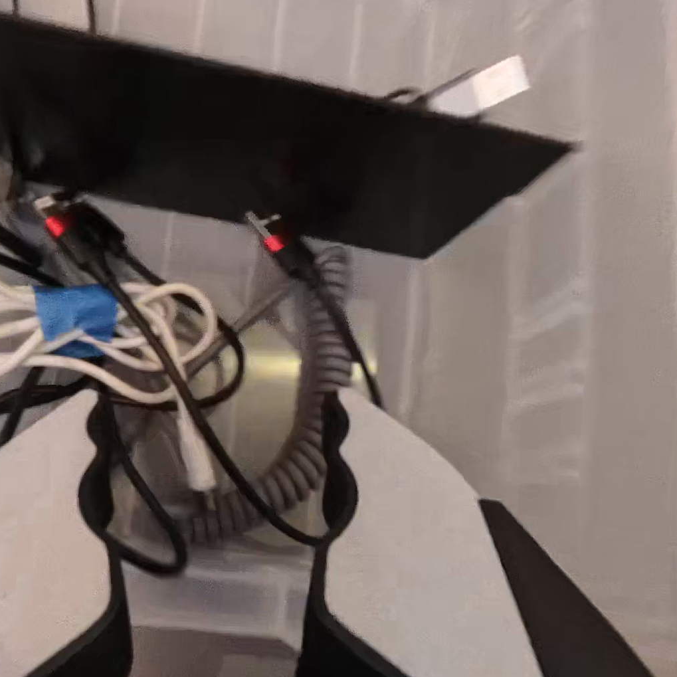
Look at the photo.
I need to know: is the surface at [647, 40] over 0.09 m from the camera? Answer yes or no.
yes
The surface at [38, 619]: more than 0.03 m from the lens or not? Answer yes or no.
yes
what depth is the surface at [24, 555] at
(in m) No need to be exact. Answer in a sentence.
The surface at [24, 555] is at a depth of 0.07 m.
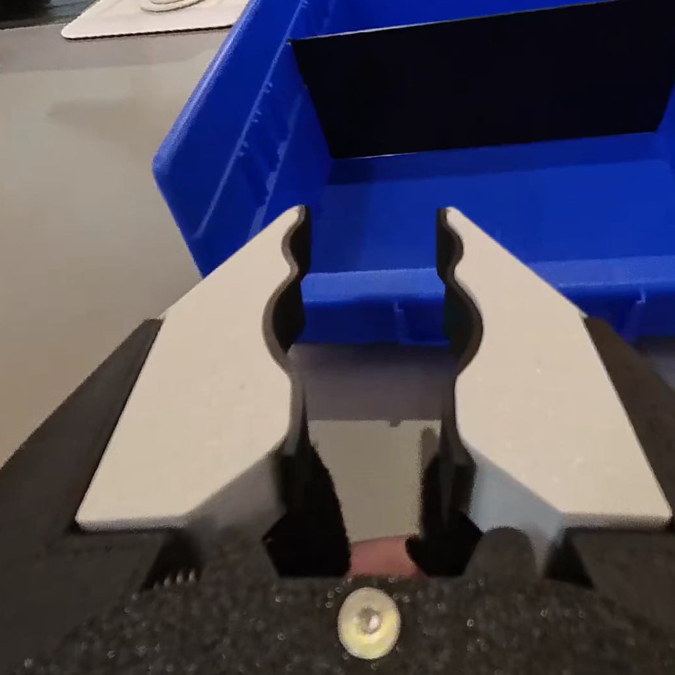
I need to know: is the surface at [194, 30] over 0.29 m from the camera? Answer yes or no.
yes
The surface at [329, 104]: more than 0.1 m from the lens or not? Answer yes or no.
yes
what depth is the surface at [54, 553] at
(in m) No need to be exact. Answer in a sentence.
The surface at [54, 553] is at a depth of 0.07 m.
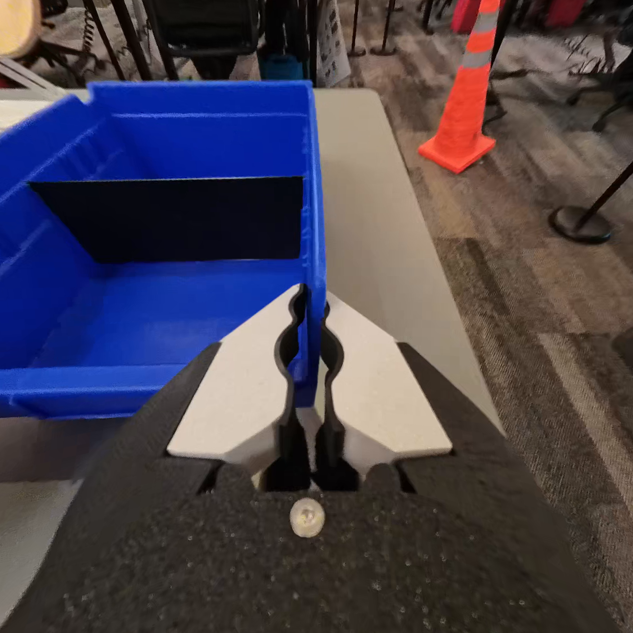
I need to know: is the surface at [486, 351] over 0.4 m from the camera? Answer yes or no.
yes
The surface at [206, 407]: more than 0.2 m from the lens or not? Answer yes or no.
no
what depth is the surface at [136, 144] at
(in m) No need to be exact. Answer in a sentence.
The surface at [136, 144] is at a depth of 0.30 m.
